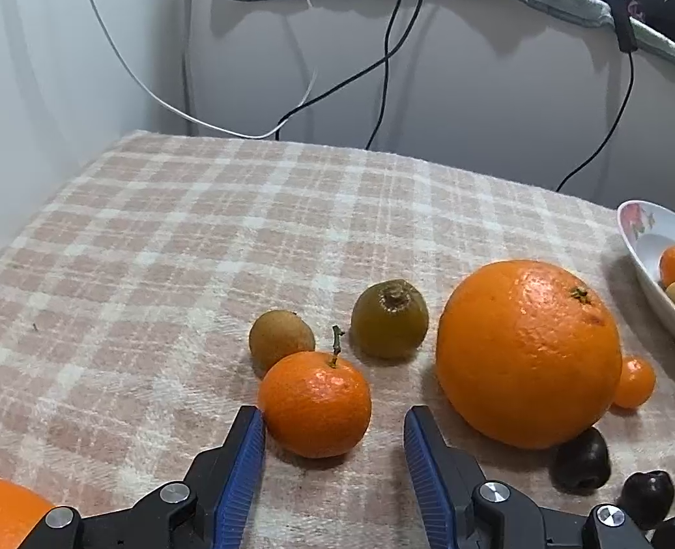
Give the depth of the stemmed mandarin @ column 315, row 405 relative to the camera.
4.4 in

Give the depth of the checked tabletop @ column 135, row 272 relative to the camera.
7.4 in

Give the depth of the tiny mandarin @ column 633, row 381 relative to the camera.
5.6 in

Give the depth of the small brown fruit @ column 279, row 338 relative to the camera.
5.6 in

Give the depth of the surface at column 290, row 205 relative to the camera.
9.6 in

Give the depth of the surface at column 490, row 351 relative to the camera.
4.6 in

